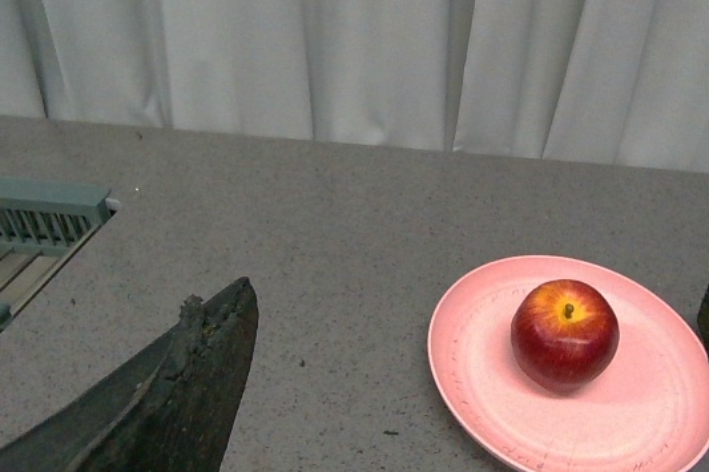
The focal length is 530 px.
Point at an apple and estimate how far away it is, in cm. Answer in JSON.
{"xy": [566, 333], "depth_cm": 38.2}
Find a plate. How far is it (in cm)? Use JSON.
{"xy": [625, 435], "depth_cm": 38.5}
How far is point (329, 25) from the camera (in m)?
0.674
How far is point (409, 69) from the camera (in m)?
0.691
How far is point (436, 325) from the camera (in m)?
0.439
